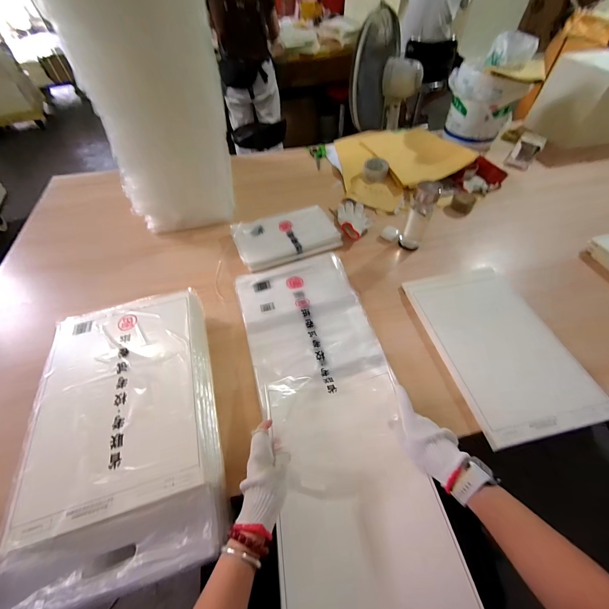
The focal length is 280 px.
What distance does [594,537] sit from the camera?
3.760ft

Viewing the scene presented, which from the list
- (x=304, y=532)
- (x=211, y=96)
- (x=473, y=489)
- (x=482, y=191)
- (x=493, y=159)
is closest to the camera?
(x=473, y=489)

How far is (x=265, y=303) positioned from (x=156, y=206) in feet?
1.550

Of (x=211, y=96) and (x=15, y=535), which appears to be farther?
(x=211, y=96)

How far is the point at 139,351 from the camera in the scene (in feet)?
1.766

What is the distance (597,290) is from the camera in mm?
751

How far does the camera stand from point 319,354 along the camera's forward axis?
606 millimetres

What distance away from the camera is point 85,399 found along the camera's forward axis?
1.583 feet

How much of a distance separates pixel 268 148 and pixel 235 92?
16.57 inches

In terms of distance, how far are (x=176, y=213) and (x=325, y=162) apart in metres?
0.621

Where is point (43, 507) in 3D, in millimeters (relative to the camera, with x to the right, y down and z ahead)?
(-369, 287, 393)

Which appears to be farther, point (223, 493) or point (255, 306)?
point (255, 306)

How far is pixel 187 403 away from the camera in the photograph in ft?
1.564

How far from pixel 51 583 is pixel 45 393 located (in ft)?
0.909

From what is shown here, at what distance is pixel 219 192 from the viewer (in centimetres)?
82.9

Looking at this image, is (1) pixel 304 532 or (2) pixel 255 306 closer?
(1) pixel 304 532

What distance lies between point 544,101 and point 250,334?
1563mm

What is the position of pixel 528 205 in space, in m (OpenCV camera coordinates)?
(0.683, -0.304, 0.850)

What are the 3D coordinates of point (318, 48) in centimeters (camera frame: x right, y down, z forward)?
(10.1, -187.1, 203.1)

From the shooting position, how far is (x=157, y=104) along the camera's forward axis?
646 millimetres

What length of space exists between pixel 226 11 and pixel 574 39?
181.7cm

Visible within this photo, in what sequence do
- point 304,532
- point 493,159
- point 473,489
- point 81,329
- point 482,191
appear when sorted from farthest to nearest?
point 493,159 → point 482,191 → point 81,329 → point 304,532 → point 473,489

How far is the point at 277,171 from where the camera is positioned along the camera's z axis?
3.785ft
